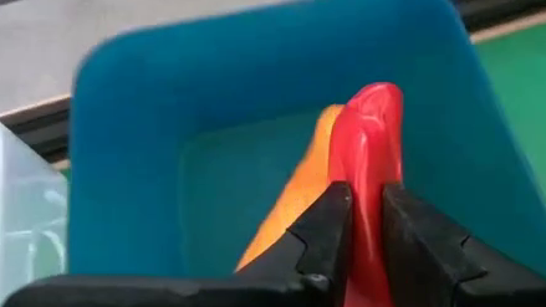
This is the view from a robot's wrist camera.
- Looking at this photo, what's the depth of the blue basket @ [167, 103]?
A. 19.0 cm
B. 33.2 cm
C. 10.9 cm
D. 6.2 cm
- A
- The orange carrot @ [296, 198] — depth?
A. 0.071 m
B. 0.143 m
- B
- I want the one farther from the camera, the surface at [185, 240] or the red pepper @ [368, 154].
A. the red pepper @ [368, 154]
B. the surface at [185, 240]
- B
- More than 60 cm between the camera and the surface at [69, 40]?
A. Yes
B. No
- A
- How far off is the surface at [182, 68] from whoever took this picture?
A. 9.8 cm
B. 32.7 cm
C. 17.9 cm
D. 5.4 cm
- C
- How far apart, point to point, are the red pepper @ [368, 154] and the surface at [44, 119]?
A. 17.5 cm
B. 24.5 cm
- A
